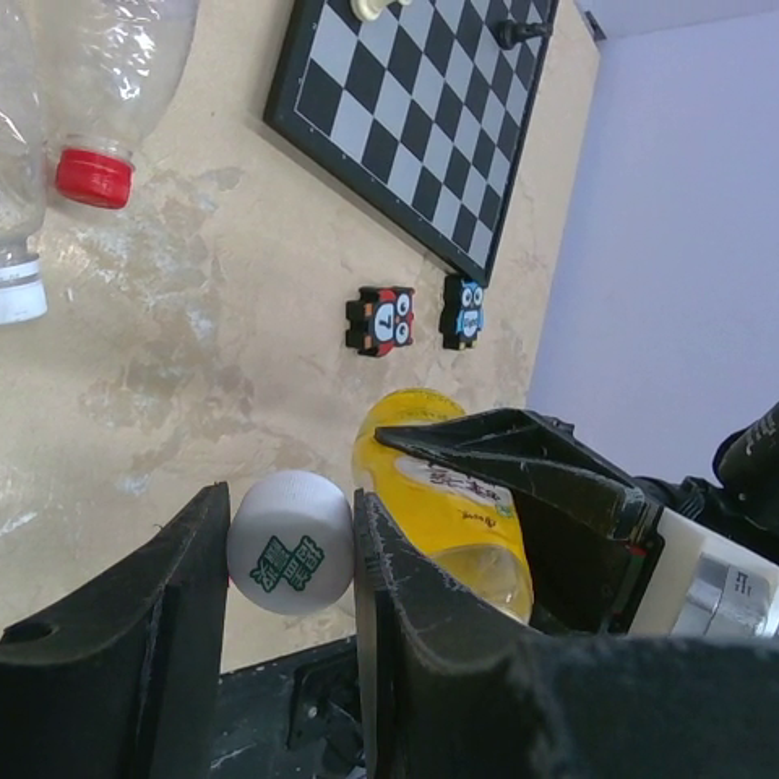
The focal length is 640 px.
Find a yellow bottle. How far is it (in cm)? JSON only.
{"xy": [456, 518], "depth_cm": 24.1}
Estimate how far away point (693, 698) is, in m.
0.031
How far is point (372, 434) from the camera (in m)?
0.319
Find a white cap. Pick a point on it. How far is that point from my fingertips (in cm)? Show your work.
Where the fingertips would meet: pixel (290, 499), depth ≈ 14.8 cm
White cap: pixel (291, 542), depth ≈ 13.4 cm
Forward = object depth - fingertip depth = 13.4 - 14.8 = -1.4 cm
Right of the fingertips ≈ 0.1 cm
Down from the fingertips ≈ 0.7 cm
Total distance = √(forward² + right² + down²) = √((-1.4)² + 0.1² + 0.7²) = 1.6 cm
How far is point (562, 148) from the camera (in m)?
0.748
